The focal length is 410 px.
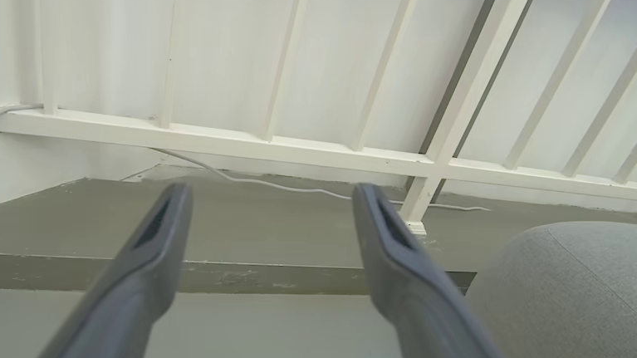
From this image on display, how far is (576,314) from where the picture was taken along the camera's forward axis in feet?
1.753

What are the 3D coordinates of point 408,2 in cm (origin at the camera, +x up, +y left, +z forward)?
(29.4, -14.7, 69.4)

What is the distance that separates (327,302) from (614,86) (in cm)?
79.7

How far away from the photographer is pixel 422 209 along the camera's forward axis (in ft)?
3.138

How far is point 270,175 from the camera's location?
101.0 cm

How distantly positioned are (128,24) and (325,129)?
52.7cm

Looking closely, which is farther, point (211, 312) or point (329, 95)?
point (329, 95)

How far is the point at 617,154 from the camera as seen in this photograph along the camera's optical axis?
1.145 metres

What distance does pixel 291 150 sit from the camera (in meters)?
0.762

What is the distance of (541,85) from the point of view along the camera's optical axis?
104.8 cm

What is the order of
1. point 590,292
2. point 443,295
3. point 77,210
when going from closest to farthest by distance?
point 443,295 < point 590,292 < point 77,210

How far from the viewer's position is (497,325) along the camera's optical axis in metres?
0.631

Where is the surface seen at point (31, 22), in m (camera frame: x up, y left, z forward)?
(0.235, 0.425, 0.535)

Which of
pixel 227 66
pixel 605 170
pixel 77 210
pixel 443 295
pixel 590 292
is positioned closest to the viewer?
pixel 443 295

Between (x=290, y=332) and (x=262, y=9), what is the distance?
2.130 feet

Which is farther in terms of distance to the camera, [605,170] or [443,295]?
[605,170]

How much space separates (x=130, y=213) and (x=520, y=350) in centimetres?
66.7

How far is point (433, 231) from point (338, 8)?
55.3 cm

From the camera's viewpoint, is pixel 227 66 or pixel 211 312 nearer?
pixel 211 312

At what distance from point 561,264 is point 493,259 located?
0.111 m

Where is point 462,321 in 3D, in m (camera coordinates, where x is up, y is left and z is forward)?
(-0.024, -0.024, 0.073)

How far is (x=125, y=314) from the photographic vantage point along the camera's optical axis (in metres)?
0.069

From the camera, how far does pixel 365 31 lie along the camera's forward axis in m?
0.951
